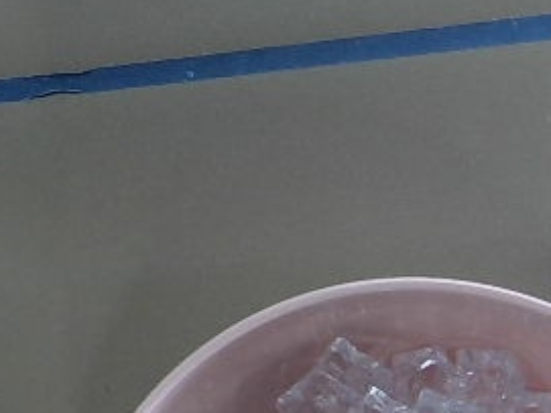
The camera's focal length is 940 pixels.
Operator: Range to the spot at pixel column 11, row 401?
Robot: ~36.9 centimetres.
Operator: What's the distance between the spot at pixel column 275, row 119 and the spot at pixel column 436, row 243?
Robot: ~7.9 centimetres.
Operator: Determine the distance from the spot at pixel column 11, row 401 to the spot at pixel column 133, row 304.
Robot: ~6.3 centimetres.
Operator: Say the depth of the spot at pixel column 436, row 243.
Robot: ~37.1 centimetres.
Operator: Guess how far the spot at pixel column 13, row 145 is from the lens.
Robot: ~38.0 centimetres.
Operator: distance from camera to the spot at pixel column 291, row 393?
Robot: ~32.8 centimetres.
